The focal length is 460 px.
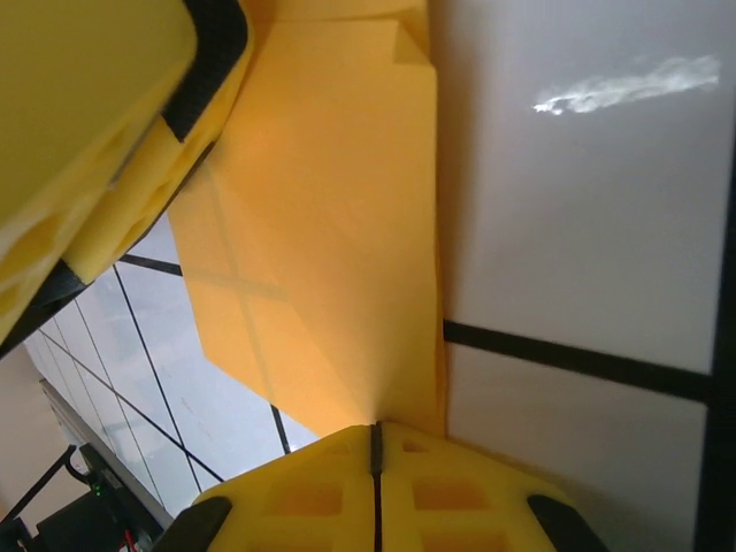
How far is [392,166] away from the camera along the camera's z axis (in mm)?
67

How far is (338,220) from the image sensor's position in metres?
0.079

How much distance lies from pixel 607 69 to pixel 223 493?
0.071m

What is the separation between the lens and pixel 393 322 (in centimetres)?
8.0

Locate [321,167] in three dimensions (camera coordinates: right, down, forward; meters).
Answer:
(-0.008, -0.019, 0.077)

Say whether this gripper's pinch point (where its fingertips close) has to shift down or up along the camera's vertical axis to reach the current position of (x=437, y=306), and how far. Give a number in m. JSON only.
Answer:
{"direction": "up", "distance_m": 0.030}

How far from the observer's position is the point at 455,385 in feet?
0.252

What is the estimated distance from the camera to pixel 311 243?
87 millimetres

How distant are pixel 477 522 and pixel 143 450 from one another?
298mm

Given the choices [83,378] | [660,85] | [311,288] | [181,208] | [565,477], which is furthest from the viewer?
[83,378]

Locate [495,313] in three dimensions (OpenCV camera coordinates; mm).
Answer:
(18, 5, 66)

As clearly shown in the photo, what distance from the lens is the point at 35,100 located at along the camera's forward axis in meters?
0.038

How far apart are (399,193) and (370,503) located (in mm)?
44

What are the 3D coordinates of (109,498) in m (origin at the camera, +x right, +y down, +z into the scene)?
(-0.239, 0.202, 0.416)

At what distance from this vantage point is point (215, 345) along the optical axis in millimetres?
141

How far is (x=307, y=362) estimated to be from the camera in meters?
0.105

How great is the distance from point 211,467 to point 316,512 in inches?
5.88

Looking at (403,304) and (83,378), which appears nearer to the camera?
(403,304)

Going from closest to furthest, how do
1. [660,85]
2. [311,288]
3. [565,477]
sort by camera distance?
[660,85], [565,477], [311,288]

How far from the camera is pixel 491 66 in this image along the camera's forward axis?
5.3cm

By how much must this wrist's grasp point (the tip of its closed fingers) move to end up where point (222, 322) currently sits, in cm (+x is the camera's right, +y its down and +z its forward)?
(-4.4, -2.2, 3.8)

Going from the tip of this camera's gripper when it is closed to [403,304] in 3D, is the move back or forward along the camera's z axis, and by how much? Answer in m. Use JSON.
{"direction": "back", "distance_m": 0.017}

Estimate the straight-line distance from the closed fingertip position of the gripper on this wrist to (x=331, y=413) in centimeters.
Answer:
1.7

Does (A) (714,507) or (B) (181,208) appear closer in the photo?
(A) (714,507)

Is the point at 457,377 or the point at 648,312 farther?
the point at 457,377

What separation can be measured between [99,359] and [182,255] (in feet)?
0.637

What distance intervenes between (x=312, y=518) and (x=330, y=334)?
0.041 m
